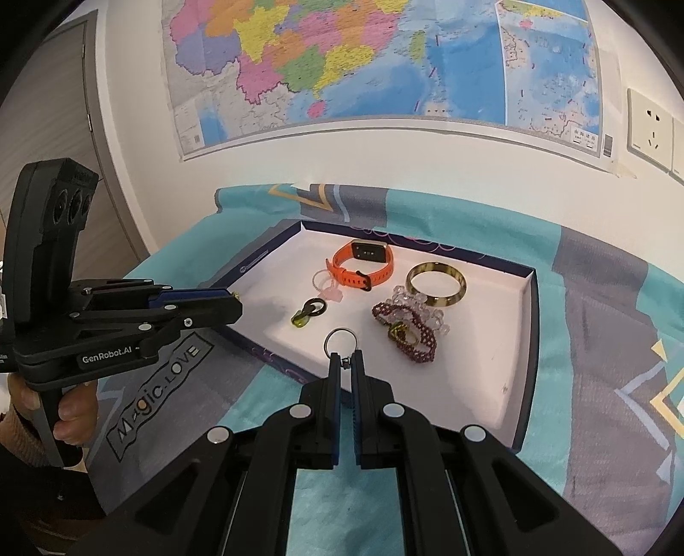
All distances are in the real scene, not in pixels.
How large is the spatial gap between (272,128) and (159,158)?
1.966 feet

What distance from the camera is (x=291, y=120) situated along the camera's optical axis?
37.1 centimetres

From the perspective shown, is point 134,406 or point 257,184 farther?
point 257,184

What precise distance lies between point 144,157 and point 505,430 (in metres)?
1.243

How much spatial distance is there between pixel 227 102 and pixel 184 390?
539mm

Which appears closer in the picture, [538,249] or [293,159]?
[538,249]

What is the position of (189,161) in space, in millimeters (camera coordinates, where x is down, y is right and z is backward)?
(-384, -439, -581)

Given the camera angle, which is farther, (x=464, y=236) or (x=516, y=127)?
(x=464, y=236)

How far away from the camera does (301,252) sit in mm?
337

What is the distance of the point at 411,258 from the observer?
28.5cm

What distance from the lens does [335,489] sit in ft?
0.430

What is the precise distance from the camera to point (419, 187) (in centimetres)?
34.5

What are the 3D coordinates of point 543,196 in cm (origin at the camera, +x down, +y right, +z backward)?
(-12.8, 25.9, -24.9)

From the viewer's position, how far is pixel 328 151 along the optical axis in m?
0.380

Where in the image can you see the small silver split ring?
(341, 341)

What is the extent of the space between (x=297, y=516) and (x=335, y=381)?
10.8 cm

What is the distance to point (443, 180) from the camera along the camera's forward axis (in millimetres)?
319

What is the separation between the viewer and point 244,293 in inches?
11.22
